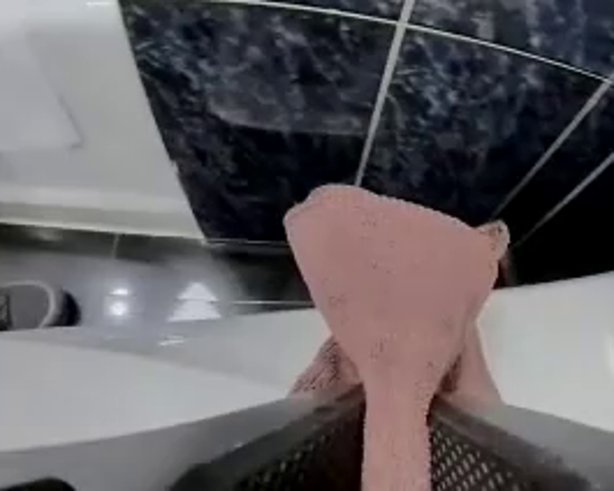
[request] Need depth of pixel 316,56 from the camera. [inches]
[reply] 11.0
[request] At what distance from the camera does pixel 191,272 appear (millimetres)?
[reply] 601
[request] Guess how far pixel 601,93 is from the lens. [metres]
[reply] 0.263
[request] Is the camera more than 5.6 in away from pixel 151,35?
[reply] Yes.
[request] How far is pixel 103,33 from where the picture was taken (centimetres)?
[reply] 28.4
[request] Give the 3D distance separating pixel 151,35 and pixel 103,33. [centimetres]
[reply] 6.3
